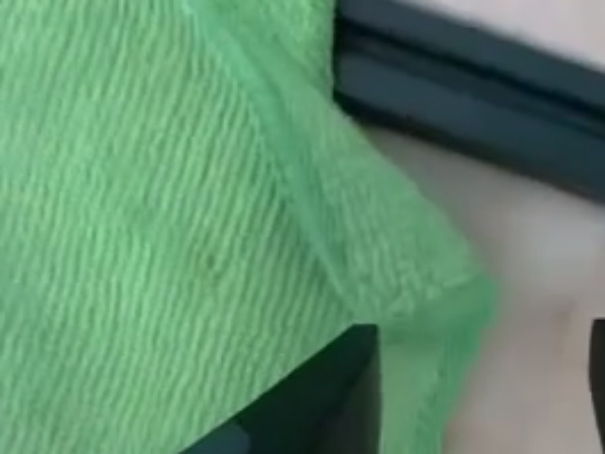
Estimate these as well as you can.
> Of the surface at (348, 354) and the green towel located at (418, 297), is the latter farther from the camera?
Yes.
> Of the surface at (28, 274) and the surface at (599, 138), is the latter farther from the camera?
No.
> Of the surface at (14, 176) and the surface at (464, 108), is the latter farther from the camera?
No.
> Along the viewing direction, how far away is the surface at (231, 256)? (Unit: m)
0.140 m from the camera.
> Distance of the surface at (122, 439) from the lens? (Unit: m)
Its depth is about 0.146 m.
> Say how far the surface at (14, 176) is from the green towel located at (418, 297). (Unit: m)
Best guess: 0.083 m.
